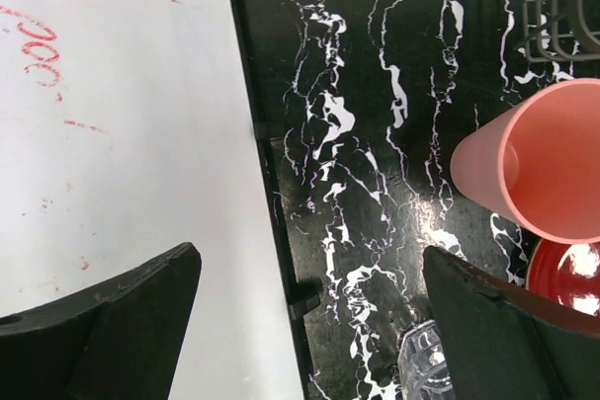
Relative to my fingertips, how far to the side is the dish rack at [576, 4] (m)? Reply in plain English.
The side offset from the fingertips to the dish rack at [576, 4] works out to 0.143 m right.
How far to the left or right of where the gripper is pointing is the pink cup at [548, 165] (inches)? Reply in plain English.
The lateral offset of the pink cup at [548, 165] from the gripper fingertips is 6.8 in right.
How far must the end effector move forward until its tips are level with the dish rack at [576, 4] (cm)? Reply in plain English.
The dish rack at [576, 4] lies ahead of the gripper tips, along the gripper axis, by 13.7 cm.
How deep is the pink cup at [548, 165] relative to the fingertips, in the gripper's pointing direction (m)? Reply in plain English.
Measured along the approach axis, the fingertips are short of the pink cup at [548, 165] by 0.127 m.
